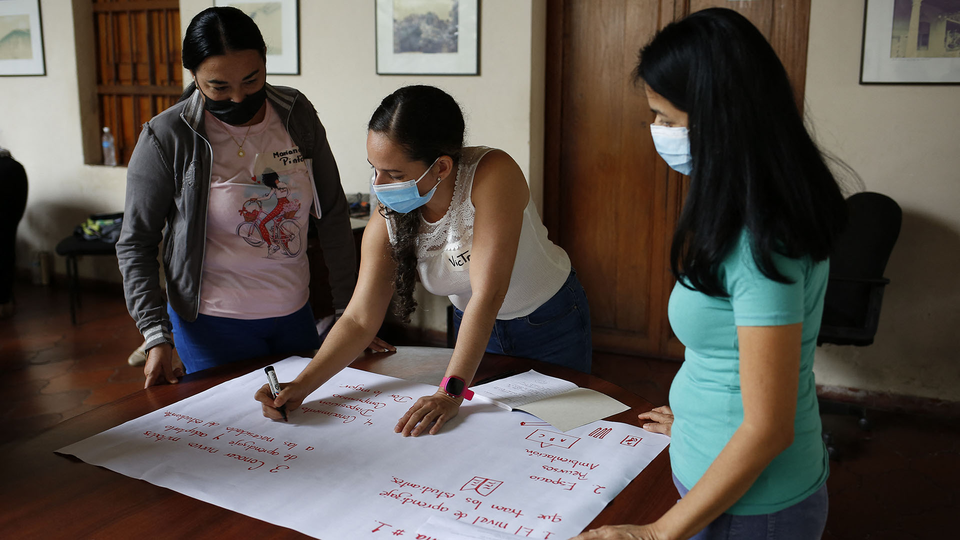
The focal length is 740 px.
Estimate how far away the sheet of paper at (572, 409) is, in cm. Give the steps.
Endpoints: (516, 408), (629, 407)
Real size ≈ 22.6 cm
Size in pixels = √((629 − 516)² + (408 − 407)²) = 113 px
Depth = focal length × real size ÷ size in pixels = 740 × 22.6 ÷ 113 = 148.0 cm
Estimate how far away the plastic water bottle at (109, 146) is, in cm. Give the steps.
Endpoints: (106, 126), (110, 166)
Real size ≈ 29.9 cm
Size in pixels = √((110 − 106)² + (166 − 126)²) = 40 px
Depth = focal length × real size ÷ size in pixels = 740 × 29.9 ÷ 40 = 553.1 cm
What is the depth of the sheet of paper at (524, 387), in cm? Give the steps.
Endpoints: (471, 389), (577, 386)
Real size ≈ 22.9 cm
Size in pixels = √((577 − 471)² + (389 − 386)²) = 106 px
Depth = focal length × real size ÷ size in pixels = 740 × 22.9 ÷ 106 = 159.9 cm
